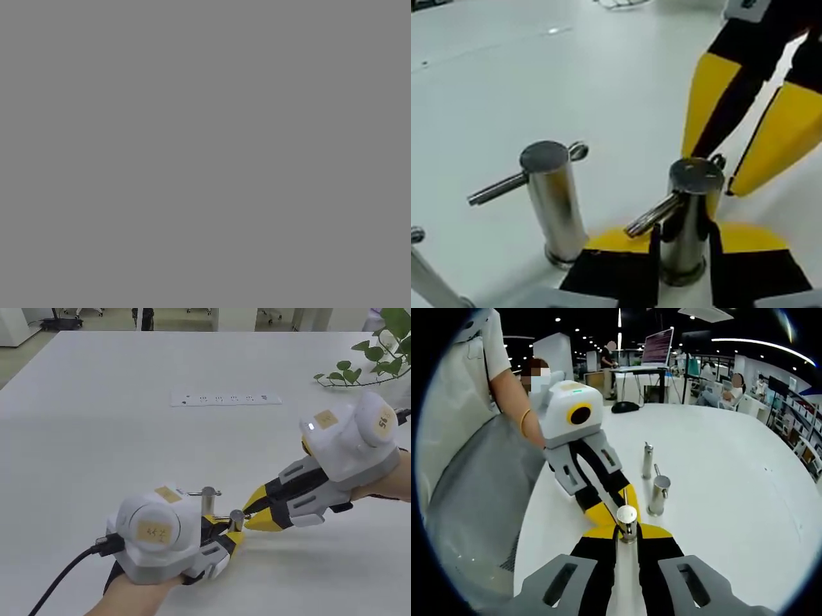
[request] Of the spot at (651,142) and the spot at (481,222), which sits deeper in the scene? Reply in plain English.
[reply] Comparing how far the spot at (651,142) and the spot at (481,222) are from the camera, the farther is the spot at (651,142).
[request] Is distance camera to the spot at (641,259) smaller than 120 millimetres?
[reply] yep
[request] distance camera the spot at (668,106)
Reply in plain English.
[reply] As far as I can tell, the spot at (668,106) is 266 millimetres from the camera.
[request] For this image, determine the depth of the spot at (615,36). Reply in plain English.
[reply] The depth at the spot at (615,36) is 435 millimetres.
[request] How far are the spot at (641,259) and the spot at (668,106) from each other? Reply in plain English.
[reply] The distance of the spot at (641,259) from the spot at (668,106) is about 199 millimetres.
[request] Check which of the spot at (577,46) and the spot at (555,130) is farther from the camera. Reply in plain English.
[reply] Of the spot at (577,46) and the spot at (555,130), the more distant from the viewpoint is the spot at (577,46).
